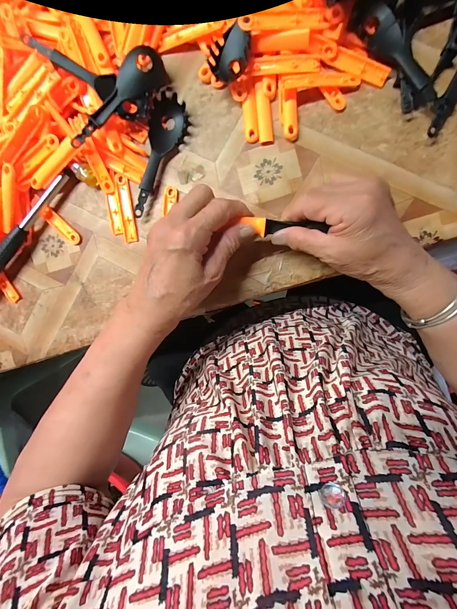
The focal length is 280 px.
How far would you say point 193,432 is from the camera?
223 mm

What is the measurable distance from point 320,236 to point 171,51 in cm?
26.0

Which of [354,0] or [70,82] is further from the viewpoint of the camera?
[70,82]

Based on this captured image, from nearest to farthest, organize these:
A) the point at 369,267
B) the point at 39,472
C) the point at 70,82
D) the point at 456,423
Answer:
the point at 456,423 < the point at 369,267 < the point at 39,472 < the point at 70,82

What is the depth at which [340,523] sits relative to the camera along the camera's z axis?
142mm

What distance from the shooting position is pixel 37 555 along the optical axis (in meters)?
0.193

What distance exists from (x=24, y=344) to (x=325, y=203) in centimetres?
37.9

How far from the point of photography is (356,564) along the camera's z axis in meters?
0.127

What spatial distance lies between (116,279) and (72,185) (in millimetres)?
118

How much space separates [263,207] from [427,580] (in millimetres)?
287

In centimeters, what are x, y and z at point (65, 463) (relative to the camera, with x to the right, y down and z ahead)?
(-15.0, 14.7, 25.3)

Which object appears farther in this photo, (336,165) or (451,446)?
(336,165)

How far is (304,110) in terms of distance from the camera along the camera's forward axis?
28.0 cm

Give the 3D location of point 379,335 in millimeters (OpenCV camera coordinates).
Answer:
(196, 40, 358)

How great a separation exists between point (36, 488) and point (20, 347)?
170mm

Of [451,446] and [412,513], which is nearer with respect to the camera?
[412,513]

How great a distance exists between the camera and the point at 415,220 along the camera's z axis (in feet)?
0.915

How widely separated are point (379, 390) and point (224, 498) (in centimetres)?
13.3

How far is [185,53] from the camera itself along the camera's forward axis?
11.55 inches

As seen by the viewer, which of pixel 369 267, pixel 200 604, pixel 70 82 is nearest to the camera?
pixel 200 604

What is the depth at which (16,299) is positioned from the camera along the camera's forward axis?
34.3 centimetres

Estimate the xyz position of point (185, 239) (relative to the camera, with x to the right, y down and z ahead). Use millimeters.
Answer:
(-34, -51, 217)

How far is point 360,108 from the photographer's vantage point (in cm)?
27.4
